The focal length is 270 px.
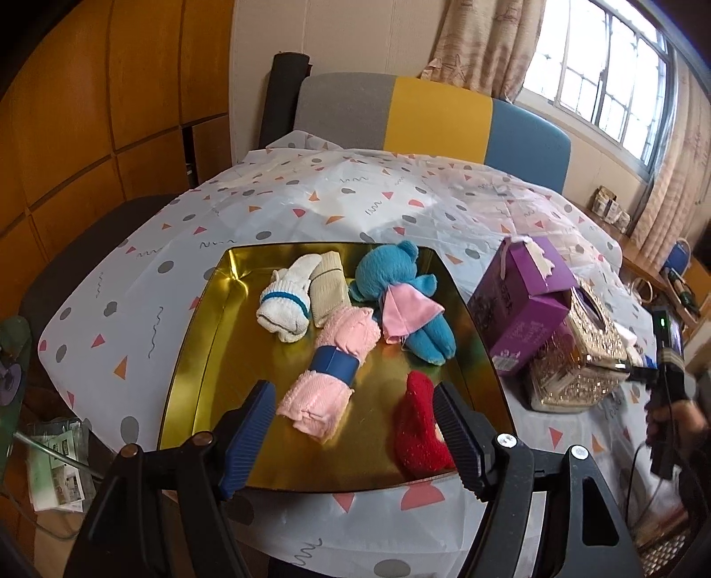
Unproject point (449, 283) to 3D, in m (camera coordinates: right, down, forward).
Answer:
(0.112, -0.031, 0.306)

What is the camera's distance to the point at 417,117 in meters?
0.80

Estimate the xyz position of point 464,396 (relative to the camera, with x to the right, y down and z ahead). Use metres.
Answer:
(0.113, 0.088, 0.252)

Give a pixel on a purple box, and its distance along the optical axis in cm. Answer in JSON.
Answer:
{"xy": [525, 307], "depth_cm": 20.9}

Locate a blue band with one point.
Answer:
(333, 370)

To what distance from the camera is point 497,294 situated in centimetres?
26.2

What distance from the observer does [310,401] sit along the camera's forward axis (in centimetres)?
20.0

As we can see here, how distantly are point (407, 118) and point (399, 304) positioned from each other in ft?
2.92

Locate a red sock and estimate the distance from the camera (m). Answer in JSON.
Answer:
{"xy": [418, 427], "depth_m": 0.193}

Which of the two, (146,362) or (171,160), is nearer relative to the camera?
(146,362)

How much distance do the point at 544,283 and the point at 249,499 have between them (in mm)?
314

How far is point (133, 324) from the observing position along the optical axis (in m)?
0.28

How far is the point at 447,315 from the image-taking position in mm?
305

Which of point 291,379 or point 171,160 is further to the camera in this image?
point 171,160

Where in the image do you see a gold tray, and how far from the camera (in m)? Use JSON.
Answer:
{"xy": [209, 356], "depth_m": 0.265}

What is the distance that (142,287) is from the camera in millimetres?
334

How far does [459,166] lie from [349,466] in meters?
0.97

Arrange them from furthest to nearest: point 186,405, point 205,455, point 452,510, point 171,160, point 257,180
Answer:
1. point 171,160
2. point 257,180
3. point 186,405
4. point 452,510
5. point 205,455

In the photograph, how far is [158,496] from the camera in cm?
5.6

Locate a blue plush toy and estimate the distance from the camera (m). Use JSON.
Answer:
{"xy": [400, 298], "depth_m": 0.290}

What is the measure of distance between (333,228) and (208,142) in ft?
3.70

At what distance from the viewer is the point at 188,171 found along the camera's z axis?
99.7 centimetres

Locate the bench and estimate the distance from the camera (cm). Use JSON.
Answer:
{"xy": [147, 285], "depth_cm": 33.8}
